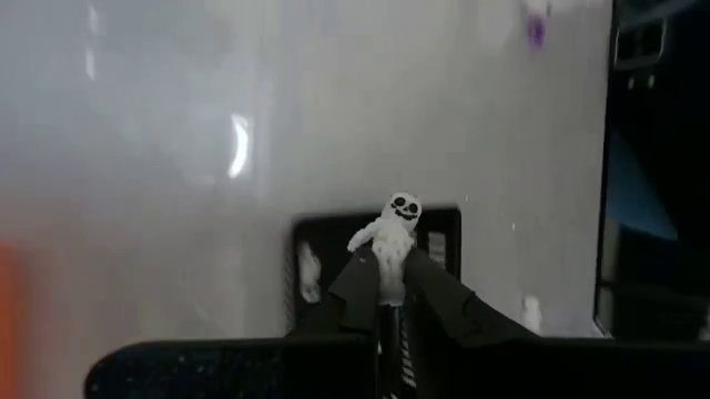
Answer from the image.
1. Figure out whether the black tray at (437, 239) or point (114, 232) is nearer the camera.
point (114, 232)
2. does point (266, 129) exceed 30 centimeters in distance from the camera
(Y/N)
N
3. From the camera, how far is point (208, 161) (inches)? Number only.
8.0
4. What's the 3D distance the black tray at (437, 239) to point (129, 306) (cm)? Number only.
18.1
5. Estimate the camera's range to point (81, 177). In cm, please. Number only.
17.3
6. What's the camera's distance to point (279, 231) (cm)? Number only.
22.5
